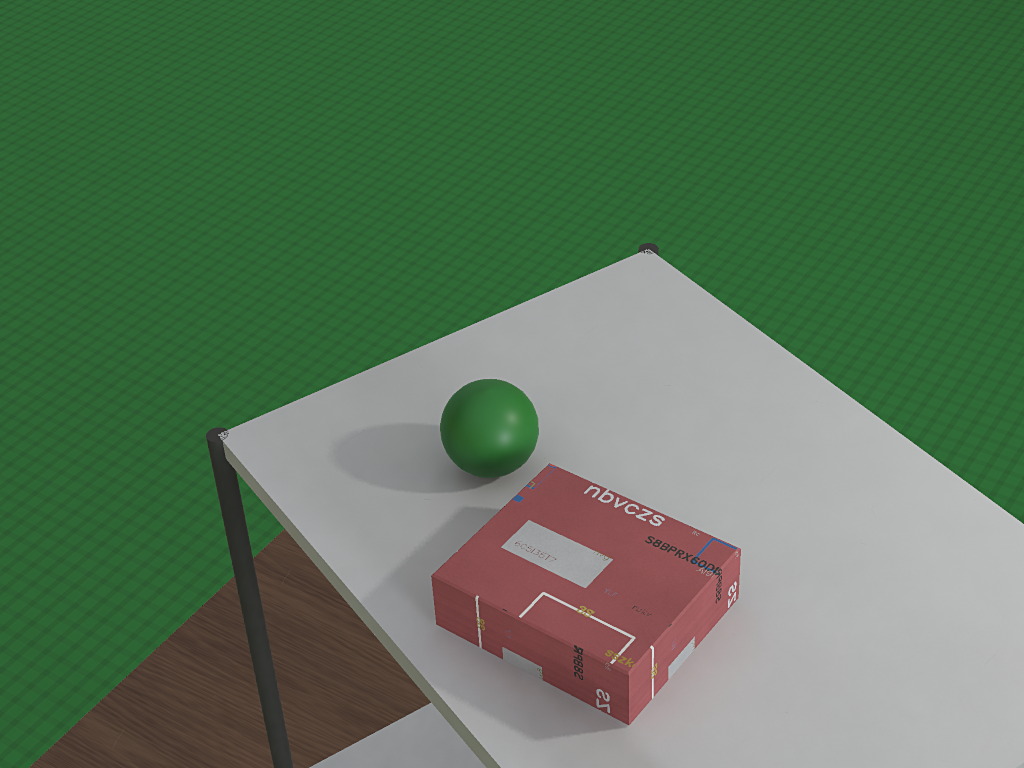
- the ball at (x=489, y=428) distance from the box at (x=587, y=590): 9 cm
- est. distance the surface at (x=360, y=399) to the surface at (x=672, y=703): 21 cm
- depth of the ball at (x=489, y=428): 67 cm
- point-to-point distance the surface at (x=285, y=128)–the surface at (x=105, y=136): 35 cm
